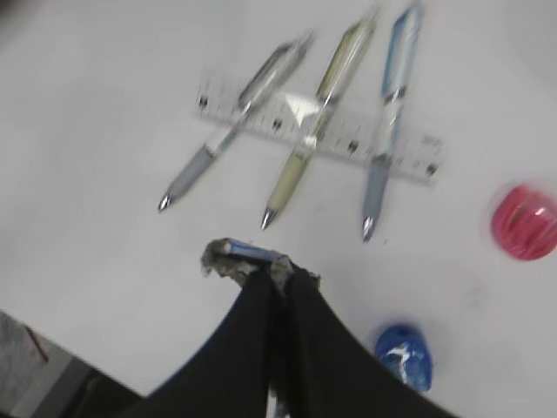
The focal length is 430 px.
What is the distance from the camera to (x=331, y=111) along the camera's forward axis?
27.7 centimetres

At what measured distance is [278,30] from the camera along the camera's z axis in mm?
272

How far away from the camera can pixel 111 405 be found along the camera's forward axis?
58.3cm

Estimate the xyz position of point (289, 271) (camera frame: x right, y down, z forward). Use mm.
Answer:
(2, 21, 114)

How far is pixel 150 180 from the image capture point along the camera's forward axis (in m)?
0.303

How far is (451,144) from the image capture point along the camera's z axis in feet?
0.892

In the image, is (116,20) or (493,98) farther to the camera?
(116,20)

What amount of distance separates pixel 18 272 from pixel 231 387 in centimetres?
33.0

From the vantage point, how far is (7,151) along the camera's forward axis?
315mm

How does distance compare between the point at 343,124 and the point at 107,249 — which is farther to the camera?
the point at 107,249

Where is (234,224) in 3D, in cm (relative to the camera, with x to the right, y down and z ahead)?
(-3.3, 2.2, 30.0)

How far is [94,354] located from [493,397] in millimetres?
293

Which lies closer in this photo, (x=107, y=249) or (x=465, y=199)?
(x=465, y=199)

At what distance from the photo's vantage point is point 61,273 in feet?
1.071

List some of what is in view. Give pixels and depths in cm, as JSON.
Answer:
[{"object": "pink sharpener", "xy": [525, 221], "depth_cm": 25.8}]

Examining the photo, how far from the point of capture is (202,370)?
0.236 feet

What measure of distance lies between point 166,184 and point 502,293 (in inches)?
9.39

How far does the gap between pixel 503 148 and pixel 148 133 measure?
23.3 cm
